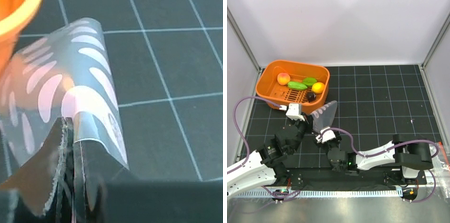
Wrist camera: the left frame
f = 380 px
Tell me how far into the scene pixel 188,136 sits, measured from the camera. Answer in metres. approx. 0.466m
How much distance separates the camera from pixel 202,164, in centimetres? approx. 45.5cm
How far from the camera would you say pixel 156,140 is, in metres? approx. 0.448m
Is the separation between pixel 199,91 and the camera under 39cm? no
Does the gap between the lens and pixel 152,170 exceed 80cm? no
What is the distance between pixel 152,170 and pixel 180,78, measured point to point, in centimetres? approx. 14.1cm
